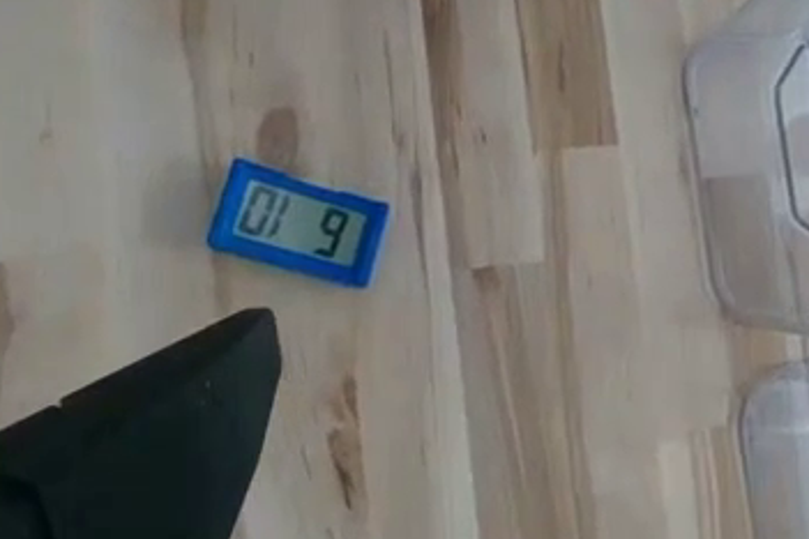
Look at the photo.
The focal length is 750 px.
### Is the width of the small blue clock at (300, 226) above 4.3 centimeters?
No.

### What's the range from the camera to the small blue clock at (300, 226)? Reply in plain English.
The distance between the lens and the small blue clock at (300, 226) is 289 millimeters.

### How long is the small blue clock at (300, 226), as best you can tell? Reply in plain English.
At full length, the small blue clock at (300, 226) measures close to 61 millimeters.

